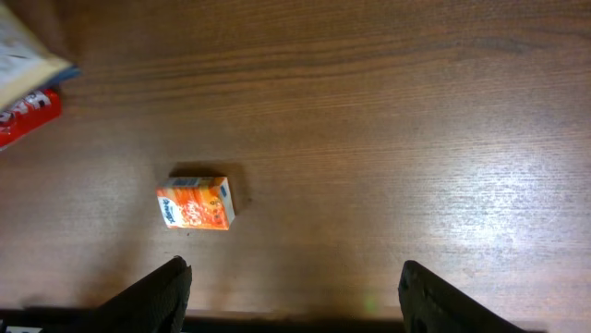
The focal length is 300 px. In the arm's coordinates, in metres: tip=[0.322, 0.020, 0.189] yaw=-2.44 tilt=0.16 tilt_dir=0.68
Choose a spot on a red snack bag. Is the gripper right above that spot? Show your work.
Red snack bag: at (35, 109)
Going straight down, the gripper lands at: (329, 116)
Error right in the picture ≈ -0.289 m
Error up in the picture ≈ -0.001 m
Picture right, in the arm's axes = (cos(yaw), sin(yaw)) = (cos(-2.44), sin(-2.44)) = (-0.764, -0.645)
Picture up, in the arm's axes = (-sin(yaw), cos(yaw)) = (0.645, -0.764)
Move = error right * picture right + error up * picture up = -0.289 * (-0.764, -0.645) + (-0.001) * (0.645, -0.764) = (0.220, 0.187) m
Target = tip + move = (0.322, 0.020) + (0.220, 0.187) = (0.542, 0.207) m
Length of the move = sqrt(0.220^2 + 0.187^2) = 0.289 m
Lined up (within 0.02 m)? 0.289 >= 0.02, so no
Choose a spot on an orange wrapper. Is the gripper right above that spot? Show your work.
Orange wrapper: at (194, 198)
Going straight down, the gripper lands at: (329, 116)
Error right in the picture ≈ -0.132 m
Error up in the picture ≈ -0.086 m
Picture right, in the arm's axes = (cos(yaw), sin(yaw)) = (cos(-2.44), sin(-2.44)) = (-0.764, -0.645)
Picture up, in the arm's axes = (-sin(yaw), cos(yaw)) = (0.645, -0.764)
Move = error right * picture right + error up * picture up = -0.132 * (-0.764, -0.645) + (-0.086) * (0.645, -0.764) = (0.045, 0.151) m
Target = tip + move = (0.322, 0.020) + (0.045, 0.151) = (0.367, 0.171) m
Length of the move = sqrt(0.045^2 + 0.151^2) = 0.158 m
Lined up (within 0.02 m)? 0.158 >= 0.02, so no
